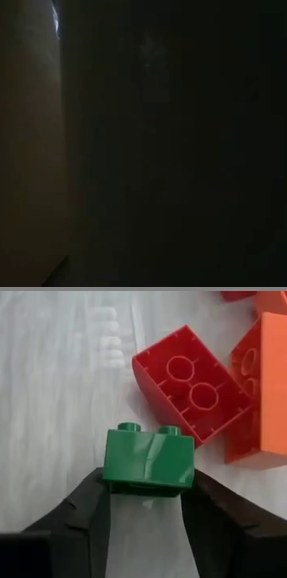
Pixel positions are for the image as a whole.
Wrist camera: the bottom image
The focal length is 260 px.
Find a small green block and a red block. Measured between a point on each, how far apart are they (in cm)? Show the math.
Small green block: pixel (149, 460), depth ≈ 8.7 cm
Red block: pixel (189, 383), depth ≈ 11.4 cm
Difference across the image ≈ 3.8 cm
Depth difference = 11.4 - 8.7 = 2.7 cm
Total distance = sqrt(difference across the image^2 + depth difference^2) = sqrt(3.8^2 + 2.7^2) = 4.7 cm
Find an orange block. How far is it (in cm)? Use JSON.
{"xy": [273, 387], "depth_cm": 10.5}
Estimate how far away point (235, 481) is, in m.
0.126
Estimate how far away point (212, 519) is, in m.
0.073
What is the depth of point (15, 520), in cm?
11.7
